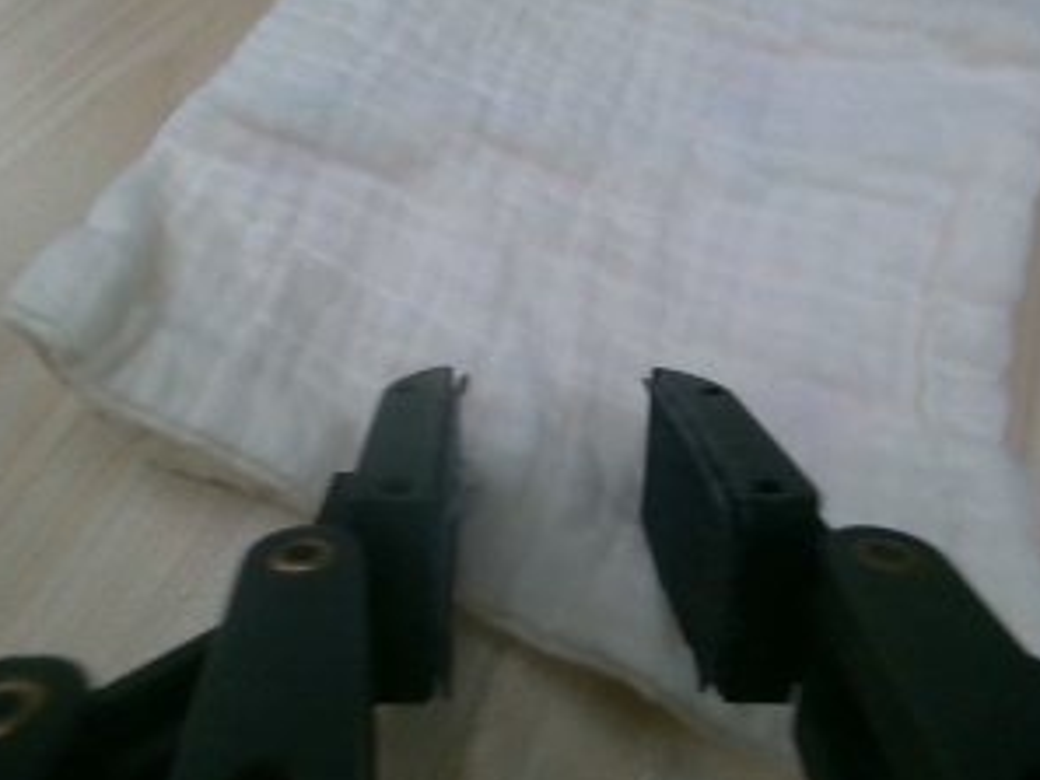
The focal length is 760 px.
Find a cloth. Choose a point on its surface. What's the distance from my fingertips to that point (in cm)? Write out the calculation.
Where the fingertips would meet: pixel (544, 435), depth ≈ 11.4 cm
Cloth: pixel (548, 176), depth ≈ 12.8 cm
Ahead = object depth − fingertip depth = 12.8 − 11.4 = 1.4 cm
Right of the fingertips ≈ 0.2 cm
Down from the fingertips ≈ -4.3 cm
Straight-line distance = √(ahead² + right² + down²) = √(1.4² + 0.2² + (-4.3)²) = 4.5 cm
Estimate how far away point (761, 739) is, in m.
0.085
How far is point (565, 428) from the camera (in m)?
0.098
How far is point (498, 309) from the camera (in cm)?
10.8
